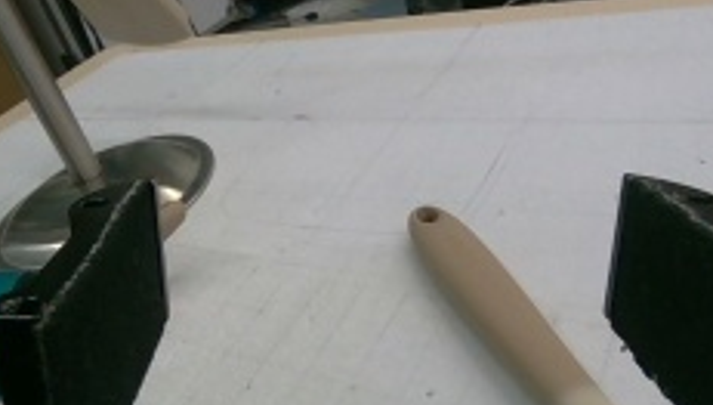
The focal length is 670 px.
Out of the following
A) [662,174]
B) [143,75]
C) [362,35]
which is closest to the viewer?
[662,174]

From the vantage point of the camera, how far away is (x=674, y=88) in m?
0.336

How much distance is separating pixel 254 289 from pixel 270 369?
0.168ft

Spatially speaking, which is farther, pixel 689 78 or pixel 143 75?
pixel 143 75

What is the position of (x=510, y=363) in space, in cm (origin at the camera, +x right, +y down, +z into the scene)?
(4.8, 5.0, 21.2)

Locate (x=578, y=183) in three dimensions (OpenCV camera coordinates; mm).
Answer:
(95, -8, 295)

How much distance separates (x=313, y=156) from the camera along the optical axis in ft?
1.253

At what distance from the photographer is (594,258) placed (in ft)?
0.842

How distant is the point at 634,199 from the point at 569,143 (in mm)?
225

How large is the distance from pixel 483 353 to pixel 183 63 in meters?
0.442

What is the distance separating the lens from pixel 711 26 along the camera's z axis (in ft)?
1.239

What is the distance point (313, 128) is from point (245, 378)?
0.195m

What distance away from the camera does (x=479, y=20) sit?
47.7 centimetres

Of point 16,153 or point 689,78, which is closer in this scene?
point 689,78

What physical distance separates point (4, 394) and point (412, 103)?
351 mm

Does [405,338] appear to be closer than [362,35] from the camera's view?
Yes

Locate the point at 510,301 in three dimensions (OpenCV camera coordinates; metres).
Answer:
(0.051, 0.033, 0.225)

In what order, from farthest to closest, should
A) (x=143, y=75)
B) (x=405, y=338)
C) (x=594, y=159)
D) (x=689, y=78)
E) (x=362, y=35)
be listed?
(x=143, y=75), (x=362, y=35), (x=689, y=78), (x=594, y=159), (x=405, y=338)

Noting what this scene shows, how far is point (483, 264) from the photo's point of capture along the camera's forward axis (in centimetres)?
24.4

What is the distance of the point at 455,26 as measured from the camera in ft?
1.569

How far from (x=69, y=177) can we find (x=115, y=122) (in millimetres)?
104

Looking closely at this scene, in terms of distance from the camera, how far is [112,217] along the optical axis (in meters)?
0.082

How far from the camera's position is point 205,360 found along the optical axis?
0.873ft
